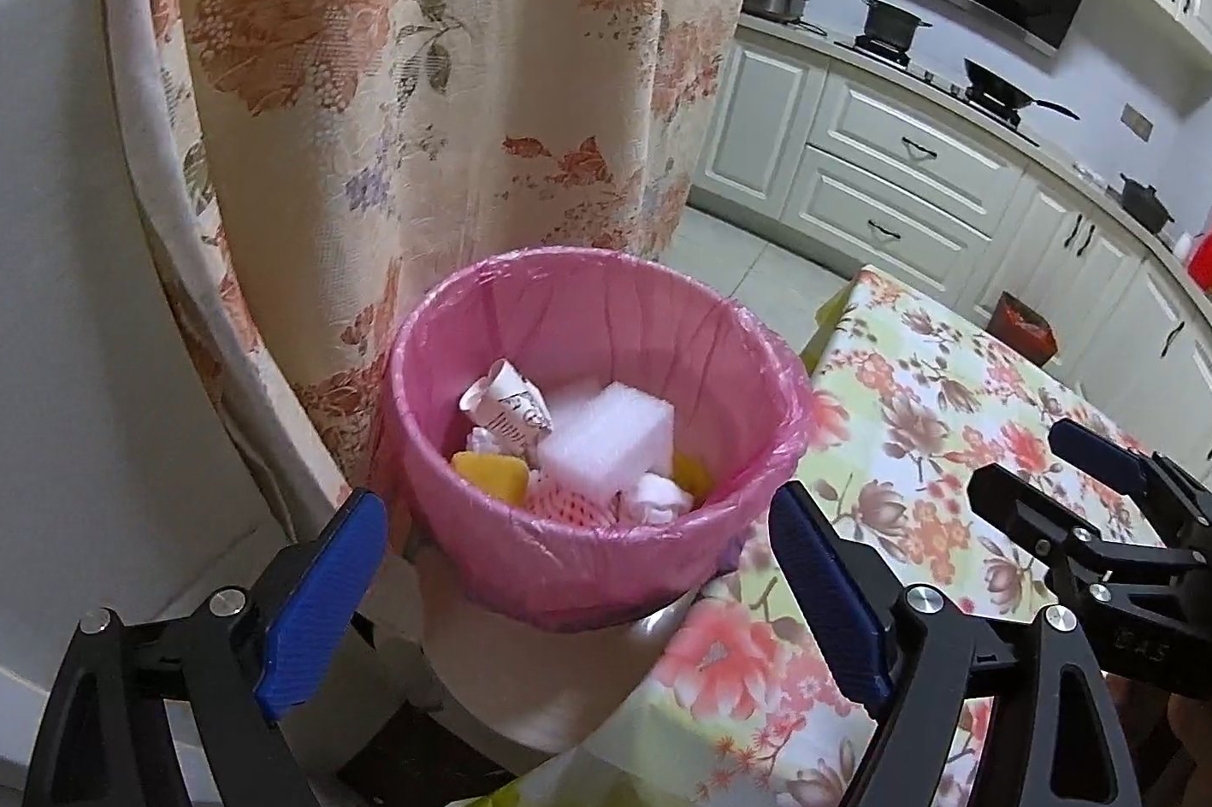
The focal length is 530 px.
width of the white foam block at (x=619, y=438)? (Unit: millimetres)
60 mm.
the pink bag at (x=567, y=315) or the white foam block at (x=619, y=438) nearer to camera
The white foam block.
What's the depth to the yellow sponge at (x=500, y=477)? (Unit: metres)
0.340 m.
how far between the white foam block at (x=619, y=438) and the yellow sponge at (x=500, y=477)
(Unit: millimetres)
84 mm.
